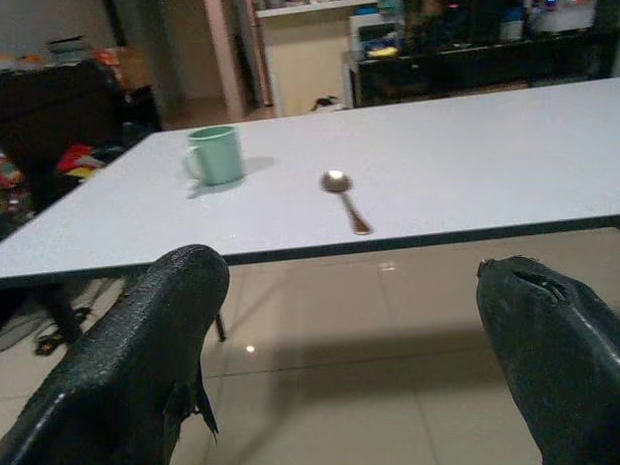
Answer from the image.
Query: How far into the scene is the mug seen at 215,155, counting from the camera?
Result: Depth: 58.5cm.
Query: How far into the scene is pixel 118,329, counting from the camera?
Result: Depth: 6.5cm.
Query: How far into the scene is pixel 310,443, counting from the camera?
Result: Depth: 90.2cm.
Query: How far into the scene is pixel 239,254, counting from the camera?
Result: Depth: 44.2cm.
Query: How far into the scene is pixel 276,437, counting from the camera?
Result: Depth: 92.6cm.
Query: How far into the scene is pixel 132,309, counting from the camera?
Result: Depth: 7.0cm.
